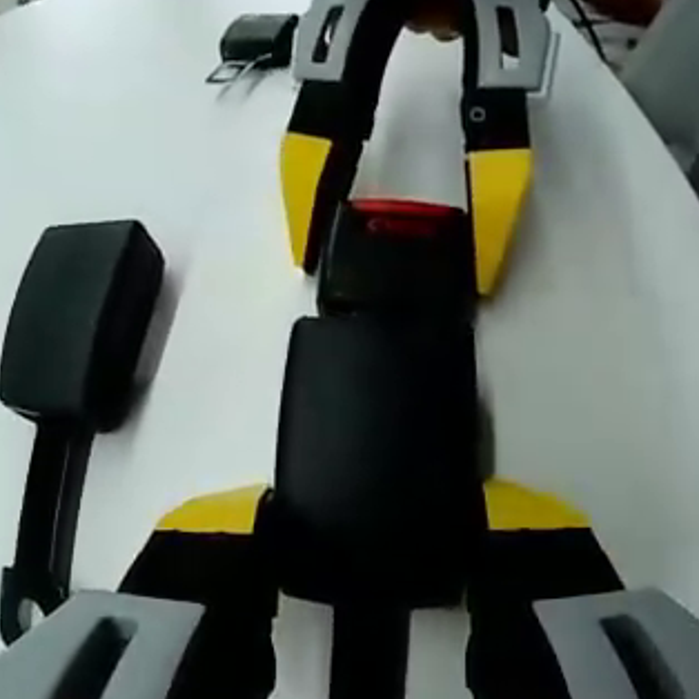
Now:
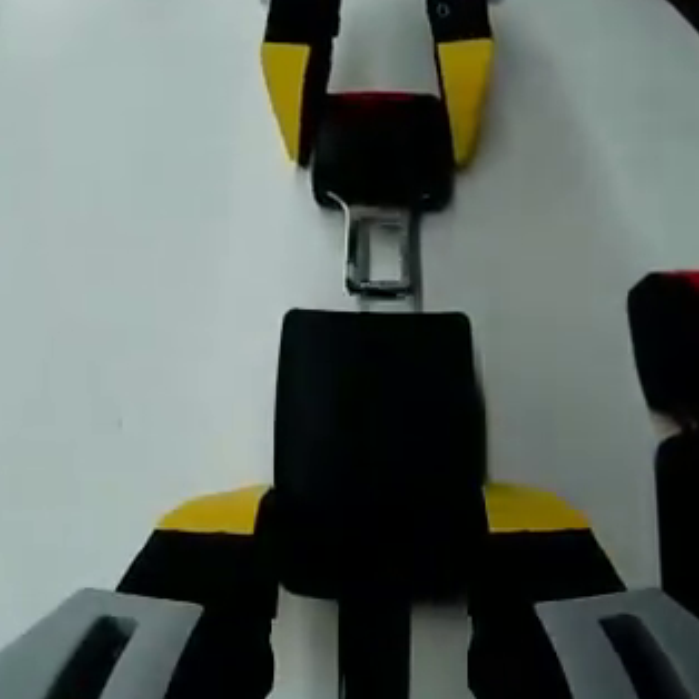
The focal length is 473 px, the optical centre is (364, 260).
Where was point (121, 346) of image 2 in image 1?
[2, 252]
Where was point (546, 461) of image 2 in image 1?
[226, 348]
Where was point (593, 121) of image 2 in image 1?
[402, 107]
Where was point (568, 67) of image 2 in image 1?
[405, 70]
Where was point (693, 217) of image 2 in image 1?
hidden
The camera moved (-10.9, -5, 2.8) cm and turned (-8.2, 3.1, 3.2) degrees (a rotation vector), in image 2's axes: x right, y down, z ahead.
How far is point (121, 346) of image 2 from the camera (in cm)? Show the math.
In image 1: (2, 252)
Lens distortion: too large to triangulate
Depth by eye ≈ 14.9 cm
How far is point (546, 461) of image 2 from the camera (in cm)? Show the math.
In image 1: (226, 348)
Lens distortion: too large to triangulate
Depth by eye ≈ 12.6 cm
